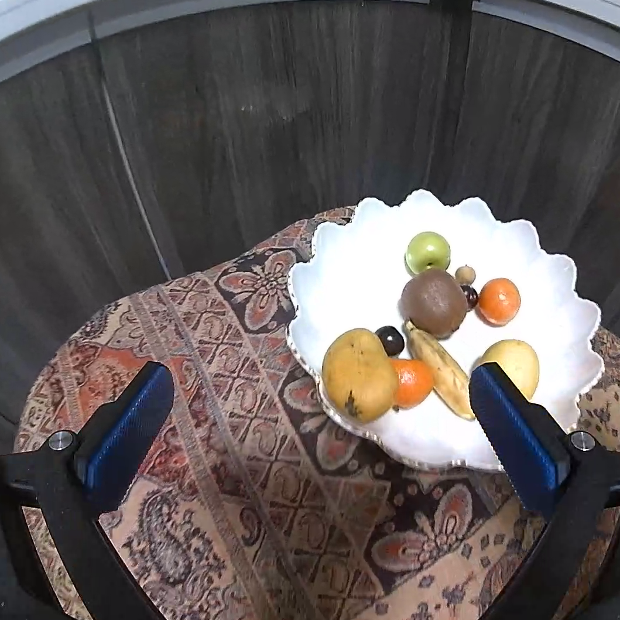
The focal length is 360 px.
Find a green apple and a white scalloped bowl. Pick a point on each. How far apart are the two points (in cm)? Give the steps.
Green apple: pixel (428, 252), depth: about 34.7 cm
White scalloped bowl: pixel (353, 280), depth: about 34.7 cm
Offset in the image plane: about 8.0 cm
Depth offset = 34.7 - 34.7 = 0.0 cm
Total distance = sqrt(offset in the image plane^2 + depth offset^2) = sqrt(8.0^2 + 0.0^2) = 8.0 cm
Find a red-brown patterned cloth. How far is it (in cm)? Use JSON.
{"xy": [255, 513], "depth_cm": 21.7}
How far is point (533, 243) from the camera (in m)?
0.334
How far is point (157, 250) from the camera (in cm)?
40.4
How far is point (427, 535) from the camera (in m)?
0.201
